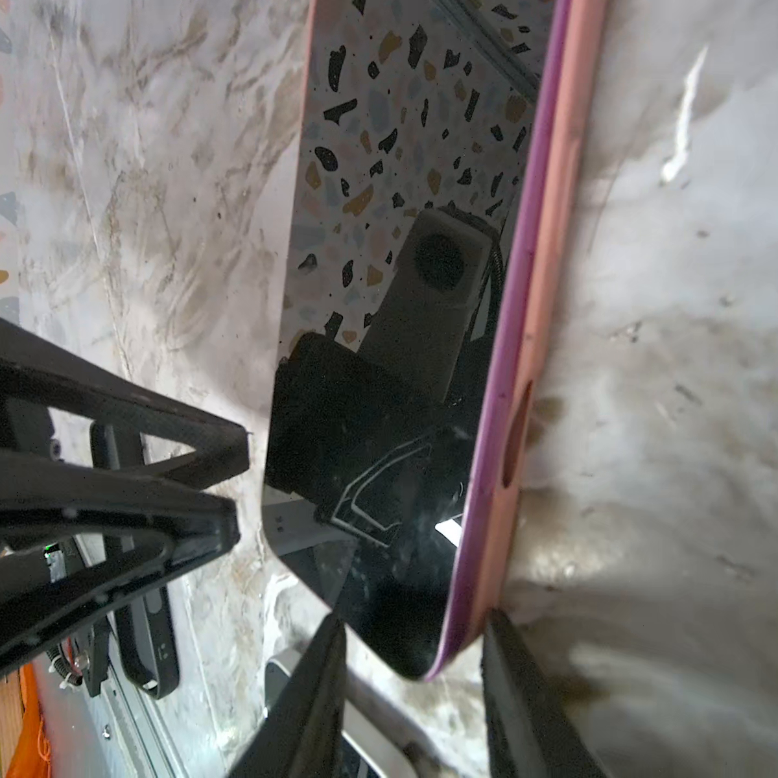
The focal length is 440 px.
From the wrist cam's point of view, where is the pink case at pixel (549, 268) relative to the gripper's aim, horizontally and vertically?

2.6 cm to the right and 6.9 cm up

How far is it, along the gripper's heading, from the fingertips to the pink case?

1.9 cm

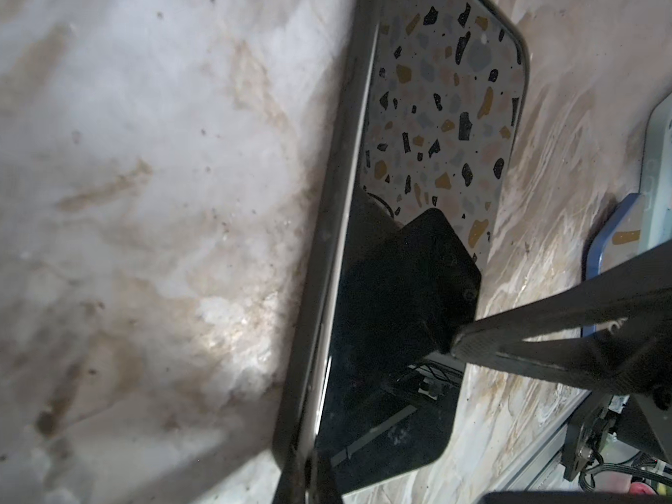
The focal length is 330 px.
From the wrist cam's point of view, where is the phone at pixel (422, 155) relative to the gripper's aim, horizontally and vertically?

3.7 cm to the right and 7.5 cm up

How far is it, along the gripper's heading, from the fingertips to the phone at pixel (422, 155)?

5.1 cm

